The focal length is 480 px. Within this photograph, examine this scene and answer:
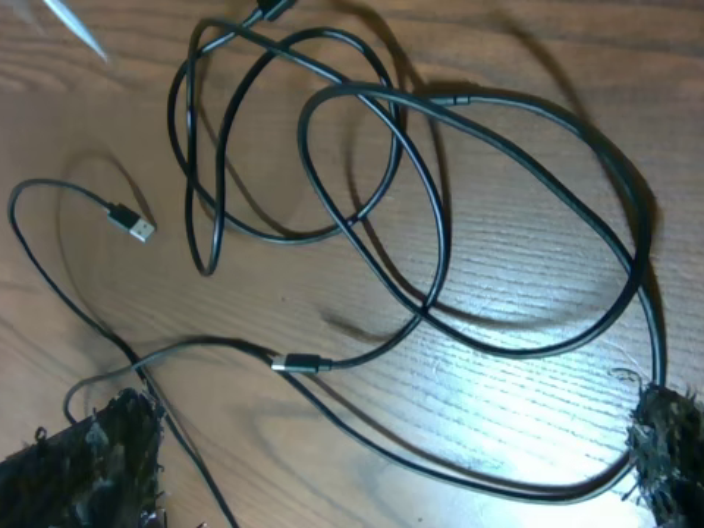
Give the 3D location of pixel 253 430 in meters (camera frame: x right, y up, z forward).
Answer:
(-0.068, -0.116, 0.337)

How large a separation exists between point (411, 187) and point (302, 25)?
0.10m

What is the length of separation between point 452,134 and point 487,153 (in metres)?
0.02

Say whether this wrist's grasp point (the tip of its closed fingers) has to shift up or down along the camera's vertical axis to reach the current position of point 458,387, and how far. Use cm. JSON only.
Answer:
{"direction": "down", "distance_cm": 2.9}

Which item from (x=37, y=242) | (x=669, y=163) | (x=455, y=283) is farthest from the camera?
(x=37, y=242)

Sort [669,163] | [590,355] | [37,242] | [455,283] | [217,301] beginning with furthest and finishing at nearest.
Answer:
[37,242], [217,301], [455,283], [590,355], [669,163]

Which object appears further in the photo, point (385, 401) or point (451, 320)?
point (385, 401)

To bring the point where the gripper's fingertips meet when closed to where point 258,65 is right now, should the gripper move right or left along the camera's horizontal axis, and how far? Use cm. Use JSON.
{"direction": "left", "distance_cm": 5.6}

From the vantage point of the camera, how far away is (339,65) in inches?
9.57

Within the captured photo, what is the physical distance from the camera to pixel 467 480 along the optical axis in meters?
0.24

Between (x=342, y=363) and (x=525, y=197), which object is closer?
(x=525, y=197)

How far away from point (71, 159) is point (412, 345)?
1.052ft

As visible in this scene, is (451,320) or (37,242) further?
(37,242)

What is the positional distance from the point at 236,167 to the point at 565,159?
191mm

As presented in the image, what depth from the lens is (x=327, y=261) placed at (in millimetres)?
271

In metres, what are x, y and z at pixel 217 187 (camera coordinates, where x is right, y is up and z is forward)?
(-0.076, 0.044, 0.278)

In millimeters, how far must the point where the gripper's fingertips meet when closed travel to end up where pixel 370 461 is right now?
206

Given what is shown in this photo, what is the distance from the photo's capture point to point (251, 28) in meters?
0.27

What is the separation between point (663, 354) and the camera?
18.3cm

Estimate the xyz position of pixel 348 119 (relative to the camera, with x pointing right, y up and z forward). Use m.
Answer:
(-0.001, 0.075, 0.246)

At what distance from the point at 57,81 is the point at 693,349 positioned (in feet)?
1.49

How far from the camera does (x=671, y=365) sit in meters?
0.18

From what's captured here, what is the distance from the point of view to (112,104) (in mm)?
351

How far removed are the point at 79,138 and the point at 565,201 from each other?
14.27 inches

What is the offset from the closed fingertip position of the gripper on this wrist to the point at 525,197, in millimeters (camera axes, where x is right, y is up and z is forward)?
(70, 64, 109)

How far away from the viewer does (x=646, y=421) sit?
8.7 centimetres

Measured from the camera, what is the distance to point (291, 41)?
24.9 centimetres
